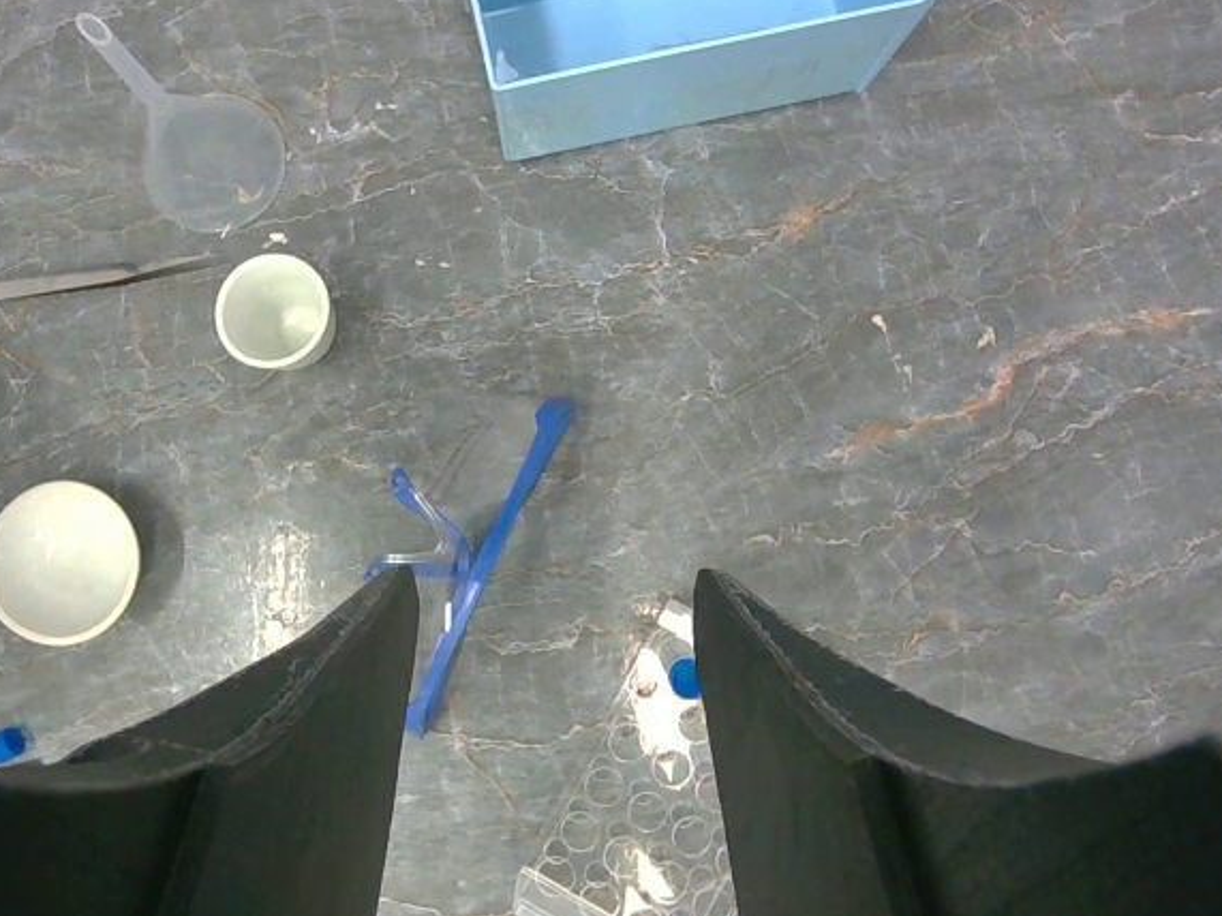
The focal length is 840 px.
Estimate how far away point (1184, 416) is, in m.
0.363
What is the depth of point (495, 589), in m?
0.356
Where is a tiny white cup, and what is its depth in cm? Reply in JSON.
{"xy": [277, 319], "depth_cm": 34.7}
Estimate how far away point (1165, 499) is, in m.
0.360
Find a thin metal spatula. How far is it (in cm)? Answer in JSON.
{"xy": [120, 275], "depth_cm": 36.7}
